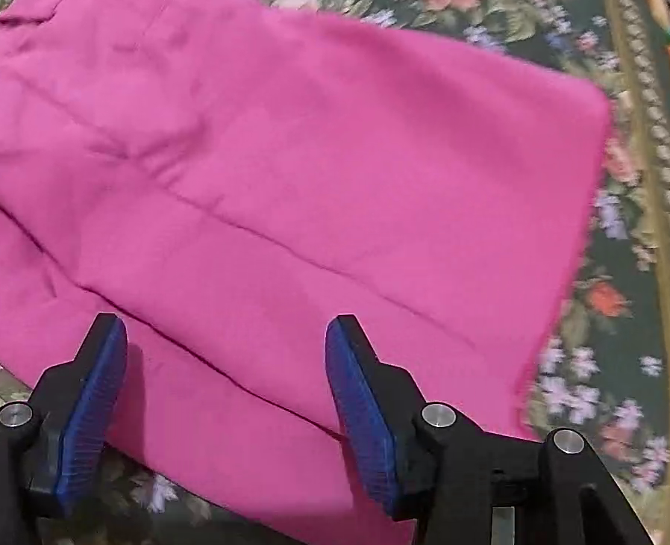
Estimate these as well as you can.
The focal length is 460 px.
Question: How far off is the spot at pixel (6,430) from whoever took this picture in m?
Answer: roughly 0.063 m

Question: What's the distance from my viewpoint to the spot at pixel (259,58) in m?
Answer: roughly 0.193 m

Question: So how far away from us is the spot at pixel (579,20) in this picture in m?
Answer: roughly 0.296 m

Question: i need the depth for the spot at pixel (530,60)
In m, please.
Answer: roughly 0.268 m

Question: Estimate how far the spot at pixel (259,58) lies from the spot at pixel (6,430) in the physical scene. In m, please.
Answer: roughly 0.184 m

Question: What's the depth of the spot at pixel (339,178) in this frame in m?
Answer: roughly 0.178 m

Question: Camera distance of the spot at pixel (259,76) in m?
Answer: roughly 0.191 m

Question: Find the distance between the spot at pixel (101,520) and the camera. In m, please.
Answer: roughly 0.098 m

